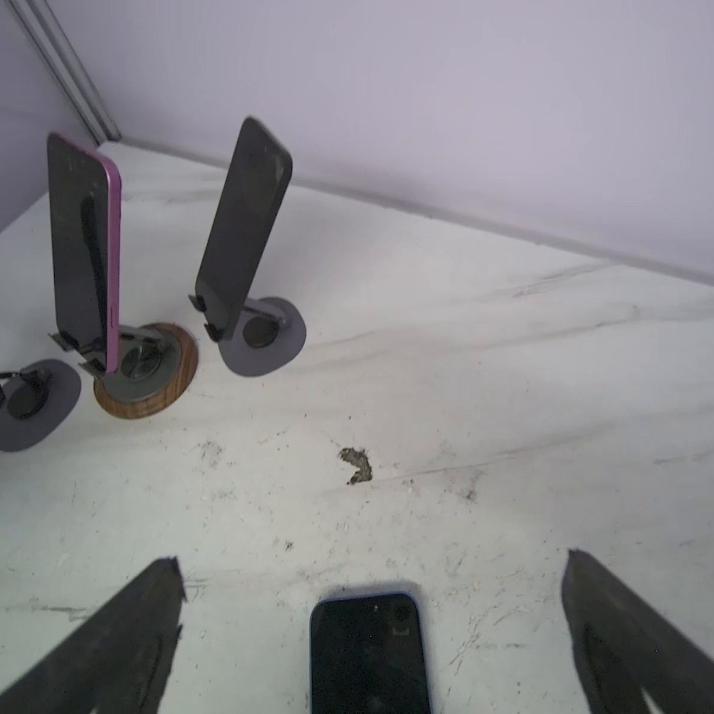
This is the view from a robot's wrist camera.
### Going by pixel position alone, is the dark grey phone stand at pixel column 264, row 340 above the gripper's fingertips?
Yes.

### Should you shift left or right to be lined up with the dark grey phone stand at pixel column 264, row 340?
Looks like left.

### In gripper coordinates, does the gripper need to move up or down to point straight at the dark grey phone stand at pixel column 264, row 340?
Move the gripper down.

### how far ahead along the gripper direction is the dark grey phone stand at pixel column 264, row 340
I'd say 28.0 centimeters.

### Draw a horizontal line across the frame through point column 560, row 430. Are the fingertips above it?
No.

